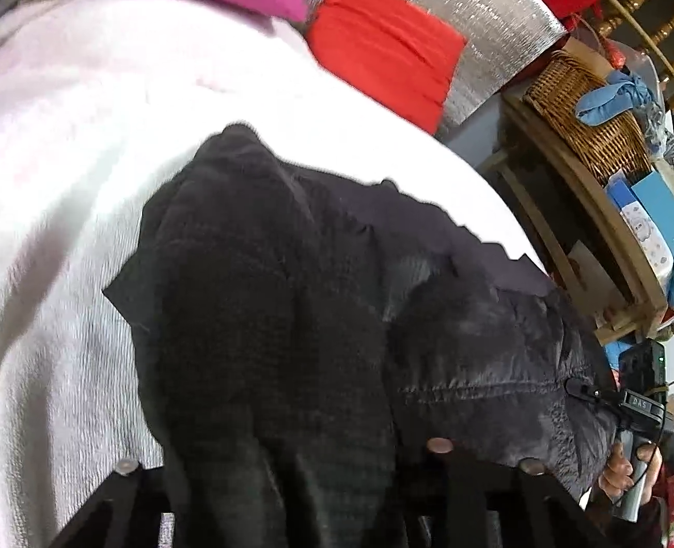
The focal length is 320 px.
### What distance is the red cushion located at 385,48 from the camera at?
57.9 cm.

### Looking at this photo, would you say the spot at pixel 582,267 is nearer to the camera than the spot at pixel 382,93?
No.

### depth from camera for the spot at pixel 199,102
26.8 cm.

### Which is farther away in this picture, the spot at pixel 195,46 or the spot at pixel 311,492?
The spot at pixel 195,46.

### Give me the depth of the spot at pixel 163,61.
26.8 cm.

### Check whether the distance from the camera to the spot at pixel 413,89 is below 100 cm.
Yes.

